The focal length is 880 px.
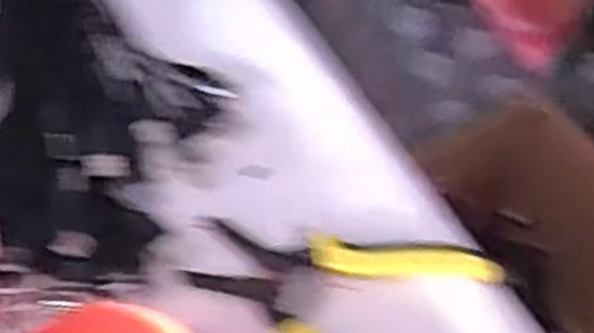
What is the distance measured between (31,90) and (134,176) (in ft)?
0.27

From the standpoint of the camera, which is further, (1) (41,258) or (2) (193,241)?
(2) (193,241)

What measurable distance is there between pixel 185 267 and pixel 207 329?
0.04 metres

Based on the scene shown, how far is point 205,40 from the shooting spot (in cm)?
53.6

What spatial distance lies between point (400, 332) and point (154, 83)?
0.655ft

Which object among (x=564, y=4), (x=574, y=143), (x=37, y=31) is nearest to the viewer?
(x=37, y=31)

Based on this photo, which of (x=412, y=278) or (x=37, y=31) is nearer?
(x=412, y=278)

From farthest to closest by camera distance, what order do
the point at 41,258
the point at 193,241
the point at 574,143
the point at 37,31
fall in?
the point at 574,143, the point at 37,31, the point at 193,241, the point at 41,258

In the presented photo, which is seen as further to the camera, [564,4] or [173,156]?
[564,4]

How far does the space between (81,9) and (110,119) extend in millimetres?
82

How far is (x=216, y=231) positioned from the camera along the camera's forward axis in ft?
1.56

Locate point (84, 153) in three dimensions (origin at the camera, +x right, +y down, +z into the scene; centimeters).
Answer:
(-11.8, -0.7, 48.1)

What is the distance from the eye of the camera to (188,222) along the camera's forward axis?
47.7 cm

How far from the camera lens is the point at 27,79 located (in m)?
0.50

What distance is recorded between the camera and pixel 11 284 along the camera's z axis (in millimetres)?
407

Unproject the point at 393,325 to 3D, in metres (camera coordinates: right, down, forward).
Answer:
(0.050, 0.084, 0.465)

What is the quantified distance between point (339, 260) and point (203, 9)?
0.603 feet

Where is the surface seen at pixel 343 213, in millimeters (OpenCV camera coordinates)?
(25, 26, 492)

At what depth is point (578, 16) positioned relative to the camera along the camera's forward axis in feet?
2.77

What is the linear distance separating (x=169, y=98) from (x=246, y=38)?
62 mm

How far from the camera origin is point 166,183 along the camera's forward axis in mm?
486

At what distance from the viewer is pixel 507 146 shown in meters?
0.79

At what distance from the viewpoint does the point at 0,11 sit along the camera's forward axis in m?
0.53
